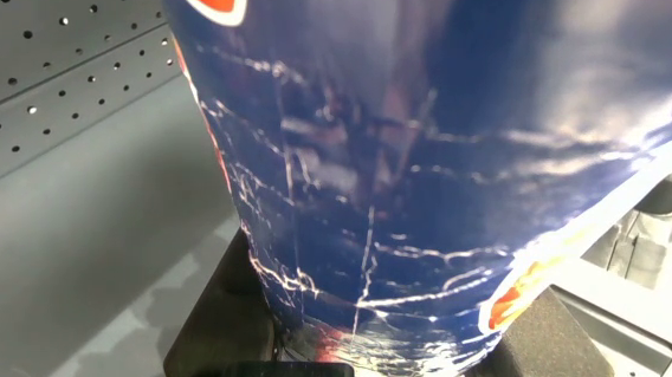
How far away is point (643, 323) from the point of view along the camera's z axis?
406 mm

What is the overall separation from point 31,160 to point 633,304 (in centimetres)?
59.4

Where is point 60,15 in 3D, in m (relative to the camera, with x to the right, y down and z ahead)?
(-0.193, -0.121, 0.271)

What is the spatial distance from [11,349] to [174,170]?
6.09 inches

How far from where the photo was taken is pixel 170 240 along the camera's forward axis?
27.7 cm

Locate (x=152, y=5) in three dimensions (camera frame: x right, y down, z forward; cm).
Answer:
(-15.3, -15.2, 32.3)

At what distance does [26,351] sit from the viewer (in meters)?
0.222

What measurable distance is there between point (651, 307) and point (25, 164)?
61.4 centimetres

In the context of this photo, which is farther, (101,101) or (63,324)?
(101,101)

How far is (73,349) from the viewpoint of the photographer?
0.226 meters

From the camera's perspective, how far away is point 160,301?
25.1 cm

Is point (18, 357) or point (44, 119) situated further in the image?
point (44, 119)

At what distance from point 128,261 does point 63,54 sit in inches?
6.38

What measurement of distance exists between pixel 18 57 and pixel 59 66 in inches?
1.05

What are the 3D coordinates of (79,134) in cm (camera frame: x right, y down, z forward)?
(-21.3, -4.5, 32.0)

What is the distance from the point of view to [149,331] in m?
0.240

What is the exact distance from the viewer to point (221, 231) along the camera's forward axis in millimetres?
288

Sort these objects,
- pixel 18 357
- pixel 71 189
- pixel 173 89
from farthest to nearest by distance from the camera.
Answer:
1. pixel 173 89
2. pixel 71 189
3. pixel 18 357

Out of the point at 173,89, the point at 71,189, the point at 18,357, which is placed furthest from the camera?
the point at 173,89

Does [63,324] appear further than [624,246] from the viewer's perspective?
No

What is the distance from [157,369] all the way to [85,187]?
5.96 inches

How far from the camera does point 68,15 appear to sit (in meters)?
0.274

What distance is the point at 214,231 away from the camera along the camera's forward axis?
0.287 metres
